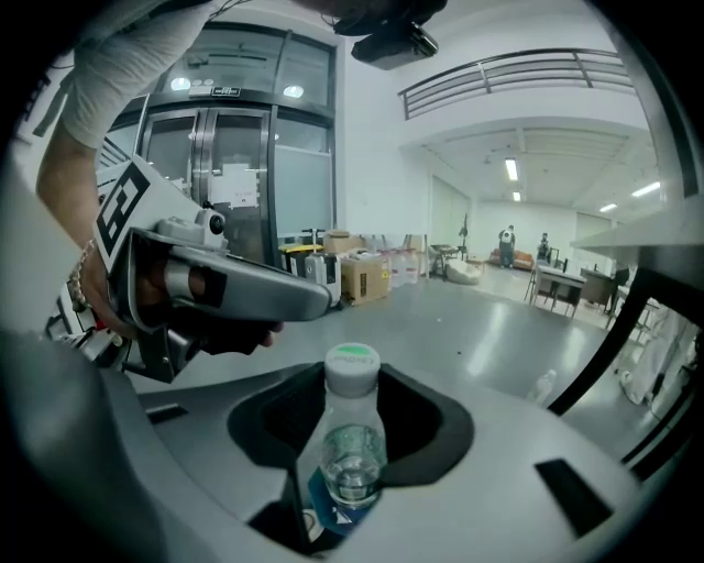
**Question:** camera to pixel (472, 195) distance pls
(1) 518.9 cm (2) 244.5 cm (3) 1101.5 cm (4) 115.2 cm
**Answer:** 1

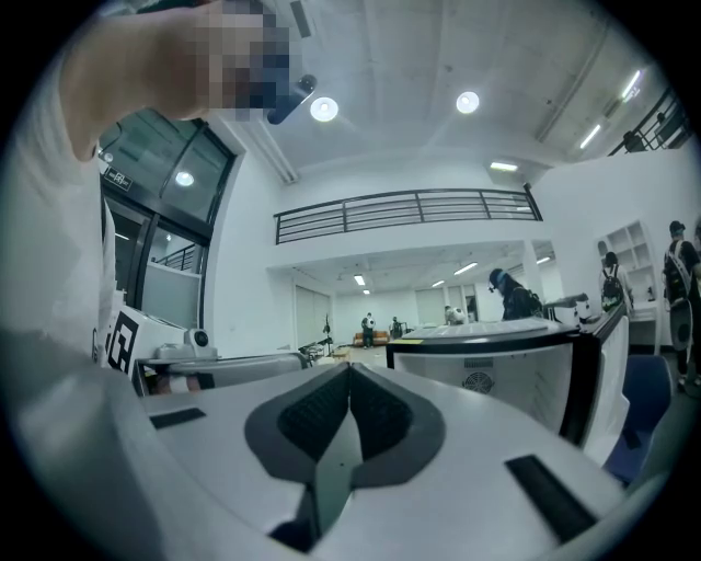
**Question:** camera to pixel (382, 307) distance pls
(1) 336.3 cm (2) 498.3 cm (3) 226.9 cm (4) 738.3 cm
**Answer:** 4

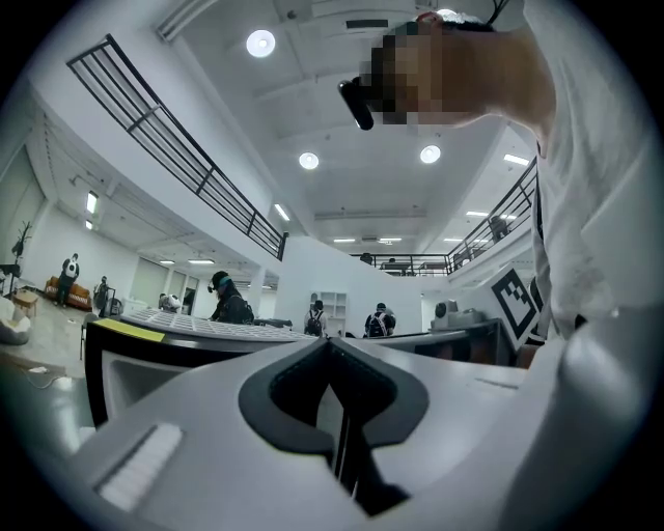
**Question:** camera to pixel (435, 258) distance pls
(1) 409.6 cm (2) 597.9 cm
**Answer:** 2

